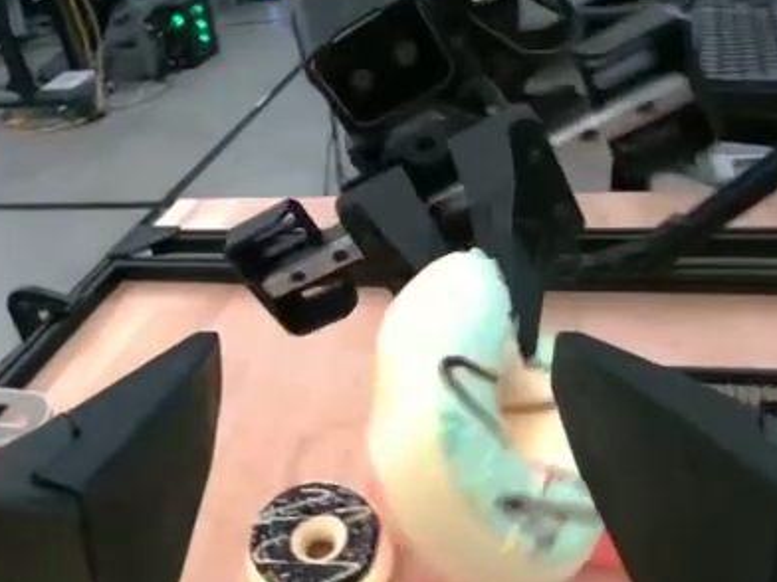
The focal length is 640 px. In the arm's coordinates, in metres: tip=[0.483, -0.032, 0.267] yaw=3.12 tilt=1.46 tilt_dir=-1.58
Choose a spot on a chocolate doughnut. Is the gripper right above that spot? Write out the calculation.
Chocolate doughnut: pixel (318, 529)
Going straight down, the gripper lands: below the image
Error right in the image ≈ -0.047 m
Error up in the image ≈ 0.158 m
Image right, in the arm's axes = (cos(yaw), sin(yaw)) = (cos(3.12), sin(3.12)) = (-1.000, 0.022)
Image up, in the arm's axes = (-sin(yaw), cos(yaw)) = (-0.022, -1.000)
Move = error right × image right + error up × image up = -0.047 × (-1.000, 0.022) + 0.158 × (-0.022, -1.000) = (0.044, -0.159) m
Goal = tip + move = (0.483, -0.032) + (0.044, -0.159) = (0.527, -0.191) m
Length of the move = √(0.044² + (-0.159)²) = 0.165 m
Lined up (within 0.02 m)? 0.165 ≥ 0.02, so no
